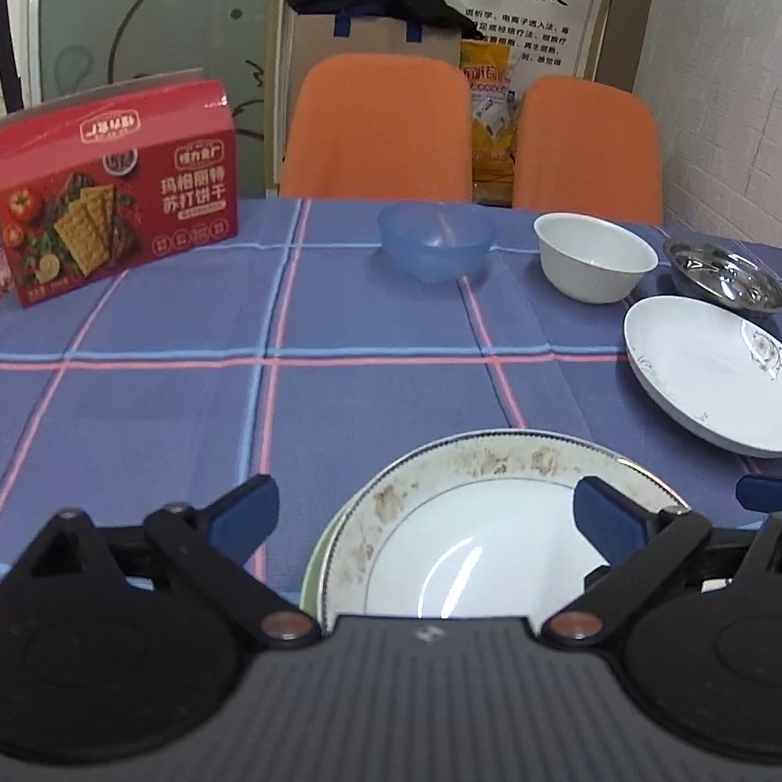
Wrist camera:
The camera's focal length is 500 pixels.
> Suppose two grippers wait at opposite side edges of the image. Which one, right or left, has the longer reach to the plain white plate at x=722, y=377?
left
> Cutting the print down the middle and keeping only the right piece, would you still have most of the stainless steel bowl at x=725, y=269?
yes
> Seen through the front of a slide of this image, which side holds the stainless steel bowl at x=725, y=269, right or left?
right
